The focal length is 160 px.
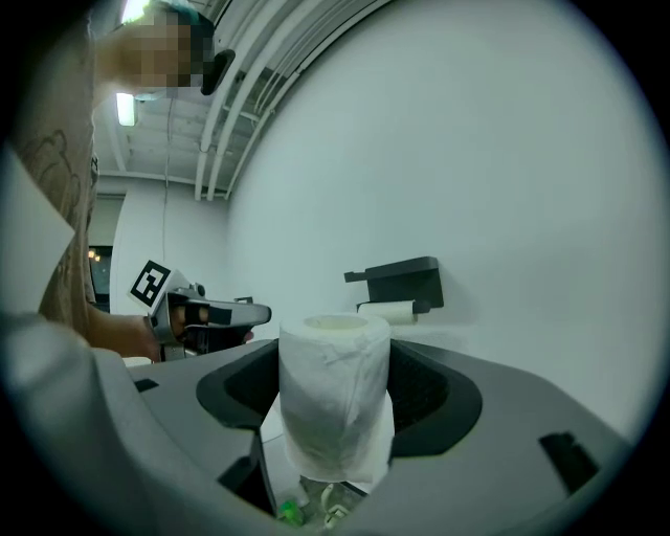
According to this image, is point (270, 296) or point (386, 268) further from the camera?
point (270, 296)

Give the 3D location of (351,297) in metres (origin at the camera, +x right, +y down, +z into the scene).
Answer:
(0.046, 0.086, 0.432)

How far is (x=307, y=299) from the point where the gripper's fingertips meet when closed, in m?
0.480

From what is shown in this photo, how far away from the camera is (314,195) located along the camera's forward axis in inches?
21.85

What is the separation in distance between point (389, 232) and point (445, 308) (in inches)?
7.92

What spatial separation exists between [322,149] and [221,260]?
73.02 inches

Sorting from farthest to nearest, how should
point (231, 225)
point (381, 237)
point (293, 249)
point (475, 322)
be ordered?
point (231, 225), point (293, 249), point (381, 237), point (475, 322)

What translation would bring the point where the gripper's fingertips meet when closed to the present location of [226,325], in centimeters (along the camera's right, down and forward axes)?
(-13.2, 2.2, 6.8)

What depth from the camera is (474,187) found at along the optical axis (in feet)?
0.725

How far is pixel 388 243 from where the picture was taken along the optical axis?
35.5 centimetres

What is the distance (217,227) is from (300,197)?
181.1 cm

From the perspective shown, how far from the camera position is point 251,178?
1168 millimetres

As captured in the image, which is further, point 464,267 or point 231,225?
point 231,225

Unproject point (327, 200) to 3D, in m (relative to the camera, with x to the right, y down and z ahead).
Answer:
(-0.025, -0.221, 0.506)

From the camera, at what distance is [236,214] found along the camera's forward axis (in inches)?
58.02

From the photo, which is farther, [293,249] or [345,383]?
[293,249]

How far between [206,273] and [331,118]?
199.0 cm

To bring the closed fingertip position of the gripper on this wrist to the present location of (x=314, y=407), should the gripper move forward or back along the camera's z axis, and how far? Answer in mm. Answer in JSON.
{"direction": "back", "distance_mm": 44}

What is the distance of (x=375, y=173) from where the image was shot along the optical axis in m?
0.378

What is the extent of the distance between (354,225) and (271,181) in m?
0.728

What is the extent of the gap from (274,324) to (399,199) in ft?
2.552

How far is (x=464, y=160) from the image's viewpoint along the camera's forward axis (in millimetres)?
227

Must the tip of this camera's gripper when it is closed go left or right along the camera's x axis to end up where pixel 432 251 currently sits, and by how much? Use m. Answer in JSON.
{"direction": "right", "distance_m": 0.203}

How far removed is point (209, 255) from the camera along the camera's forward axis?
1652 millimetres

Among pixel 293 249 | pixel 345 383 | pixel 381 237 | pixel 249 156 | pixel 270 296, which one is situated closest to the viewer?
pixel 345 383

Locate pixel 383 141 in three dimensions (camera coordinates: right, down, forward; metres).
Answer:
(0.132, -0.338, 0.354)

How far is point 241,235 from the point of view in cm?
126.3
